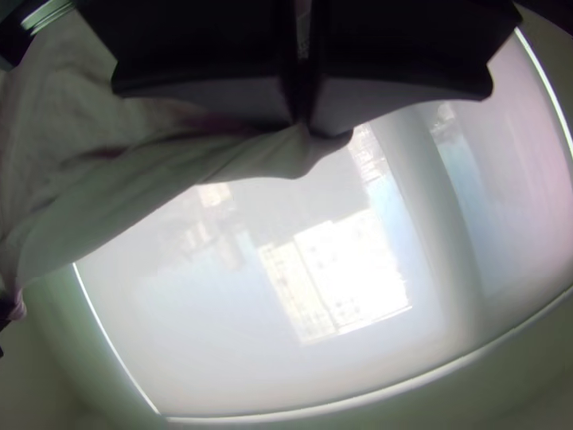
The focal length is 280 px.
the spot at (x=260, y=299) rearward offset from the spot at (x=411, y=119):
15 cm
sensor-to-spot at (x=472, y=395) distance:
61 cm
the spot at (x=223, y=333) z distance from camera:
79 cm
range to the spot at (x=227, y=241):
74 cm
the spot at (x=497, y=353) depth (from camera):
59 cm
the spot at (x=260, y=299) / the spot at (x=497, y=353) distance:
78 cm
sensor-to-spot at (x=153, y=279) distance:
82 cm
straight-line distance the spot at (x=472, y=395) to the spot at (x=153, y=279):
115 cm
